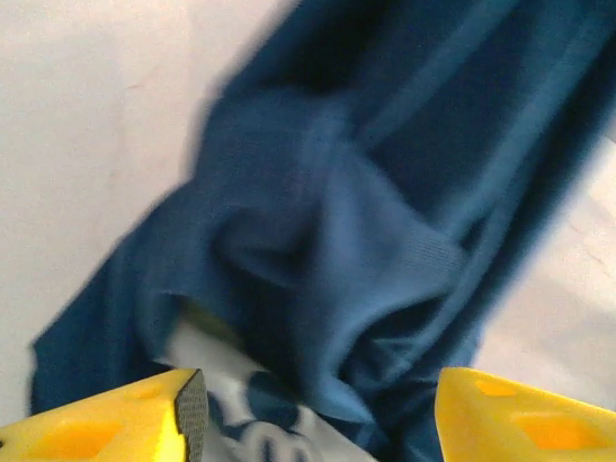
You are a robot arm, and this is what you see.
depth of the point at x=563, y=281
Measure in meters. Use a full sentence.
The point at x=563, y=281 has a depth from the camera of 0.405 m.
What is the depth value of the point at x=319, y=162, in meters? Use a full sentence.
The depth of the point at x=319, y=162 is 0.110 m.
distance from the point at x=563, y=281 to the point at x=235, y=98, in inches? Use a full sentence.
The estimated distance from the point at x=235, y=98 to the point at x=563, y=281 is 15.5 in.
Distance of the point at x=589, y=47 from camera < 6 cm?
no
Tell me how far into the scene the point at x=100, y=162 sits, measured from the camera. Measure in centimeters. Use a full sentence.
The point at x=100, y=162 has a depth from the camera of 34.5 cm.
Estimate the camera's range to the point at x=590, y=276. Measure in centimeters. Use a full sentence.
From the viewpoint of this photo, the point at x=590, y=276 is 41.6 cm away.
